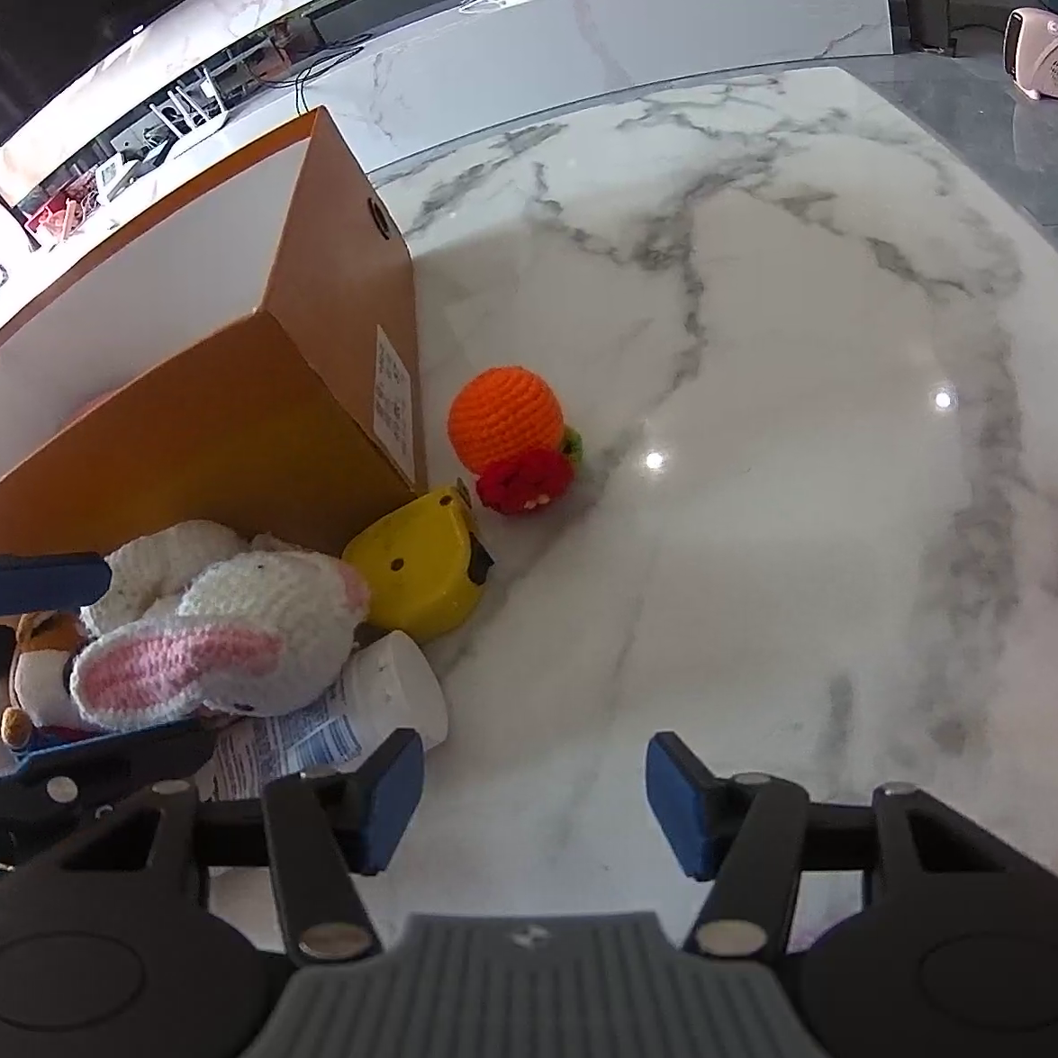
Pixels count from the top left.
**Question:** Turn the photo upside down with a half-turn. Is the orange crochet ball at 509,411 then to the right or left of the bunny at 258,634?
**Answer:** left

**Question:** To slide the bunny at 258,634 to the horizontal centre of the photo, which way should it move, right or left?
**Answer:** right

